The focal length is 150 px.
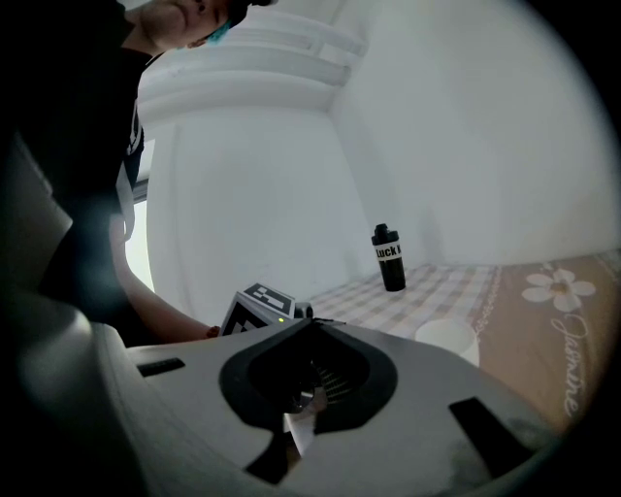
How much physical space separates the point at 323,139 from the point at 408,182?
573 mm

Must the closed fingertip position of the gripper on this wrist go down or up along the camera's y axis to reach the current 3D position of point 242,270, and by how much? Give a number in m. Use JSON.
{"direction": "down", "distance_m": 0.046}

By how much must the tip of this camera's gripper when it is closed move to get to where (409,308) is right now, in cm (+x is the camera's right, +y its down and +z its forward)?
(24.2, 9.7, 18.9)

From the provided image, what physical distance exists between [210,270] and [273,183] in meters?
0.460

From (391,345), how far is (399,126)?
75.1 cm

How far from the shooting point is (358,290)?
0.529 meters

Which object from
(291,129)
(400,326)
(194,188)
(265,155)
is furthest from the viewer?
(291,129)

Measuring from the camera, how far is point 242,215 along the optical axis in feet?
1.876

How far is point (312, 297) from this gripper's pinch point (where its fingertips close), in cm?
52.4

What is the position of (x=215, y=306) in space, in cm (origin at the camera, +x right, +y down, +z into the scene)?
(-37.6, 23.9, 49.3)

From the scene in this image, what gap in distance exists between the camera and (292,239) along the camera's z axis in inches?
25.08

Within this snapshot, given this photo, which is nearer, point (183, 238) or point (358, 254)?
point (183, 238)

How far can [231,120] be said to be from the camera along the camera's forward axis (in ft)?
1.939

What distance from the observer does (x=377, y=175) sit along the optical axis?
0.644 meters

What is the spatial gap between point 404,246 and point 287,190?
59.8 cm

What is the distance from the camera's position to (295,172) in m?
0.682

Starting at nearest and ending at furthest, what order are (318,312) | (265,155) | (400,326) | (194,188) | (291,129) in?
1. (400,326)
2. (318,312)
3. (194,188)
4. (265,155)
5. (291,129)

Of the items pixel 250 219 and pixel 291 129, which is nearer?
pixel 250 219

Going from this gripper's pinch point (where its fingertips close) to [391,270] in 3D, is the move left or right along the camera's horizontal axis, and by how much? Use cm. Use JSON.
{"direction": "right", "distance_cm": 25.7}

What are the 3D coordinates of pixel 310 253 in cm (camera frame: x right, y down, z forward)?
(-0.2, 3.7, 65.9)

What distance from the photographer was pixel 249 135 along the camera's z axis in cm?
62.0

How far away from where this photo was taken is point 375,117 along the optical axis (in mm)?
538

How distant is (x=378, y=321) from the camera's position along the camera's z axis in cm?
29.3

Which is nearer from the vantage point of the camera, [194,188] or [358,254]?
[194,188]

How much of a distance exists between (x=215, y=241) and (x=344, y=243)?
58.7 centimetres

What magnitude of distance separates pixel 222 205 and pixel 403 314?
0.716 metres

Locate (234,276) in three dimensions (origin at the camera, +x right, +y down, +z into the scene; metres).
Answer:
(-0.305, 0.121, 0.534)
